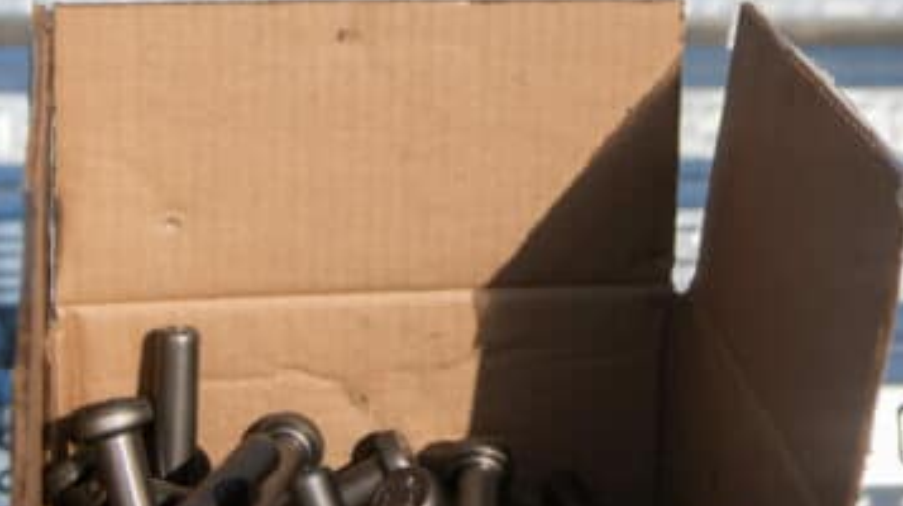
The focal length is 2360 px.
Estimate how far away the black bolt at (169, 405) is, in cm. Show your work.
Endpoints: (169, 326), (170, 482)
Real size ~ 14.4 cm
Apparent size = sqrt((170 - 169)**2 + (482 - 326)**2) = 156 px
Distance = focal length * real size / apparent size = 2360 * 14.4 / 156 = 217.8 cm
